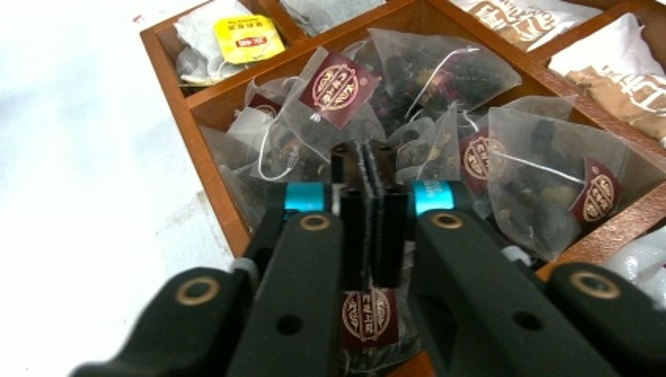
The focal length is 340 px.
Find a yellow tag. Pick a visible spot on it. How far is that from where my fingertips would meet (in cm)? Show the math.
Where the fingertips would meet: at (360, 208), depth: about 11.2 cm
Yellow tag: at (245, 33), depth: about 16.1 cm
Ahead = object depth - fingertip depth = 16.1 - 11.2 = 4.9 cm
Right of the fingertips: about -5.0 cm
Down from the fingertips: about -7.9 cm
Distance = sqrt(ahead^2 + right^2 + down^2) = sqrt(4.9^2 + (-5.0)^2 + (-7.9)^2) = 10.6 cm
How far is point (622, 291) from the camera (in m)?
0.058
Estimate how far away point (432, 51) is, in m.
0.144
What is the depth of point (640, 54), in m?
0.134
